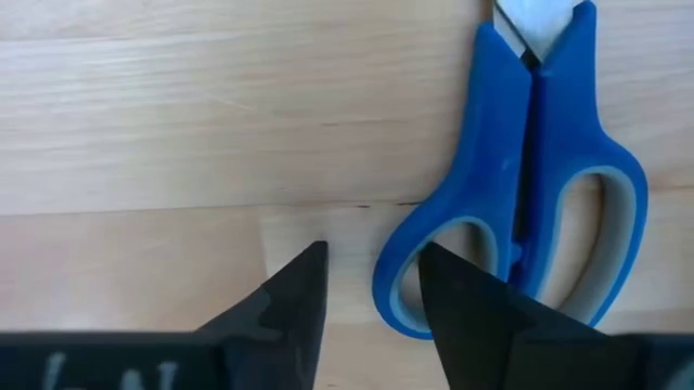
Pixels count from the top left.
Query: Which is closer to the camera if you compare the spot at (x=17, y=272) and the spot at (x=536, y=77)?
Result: the spot at (x=536, y=77)
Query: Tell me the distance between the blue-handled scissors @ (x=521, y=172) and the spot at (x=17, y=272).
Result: ~15.9cm
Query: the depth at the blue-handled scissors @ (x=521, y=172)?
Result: ~8.9cm
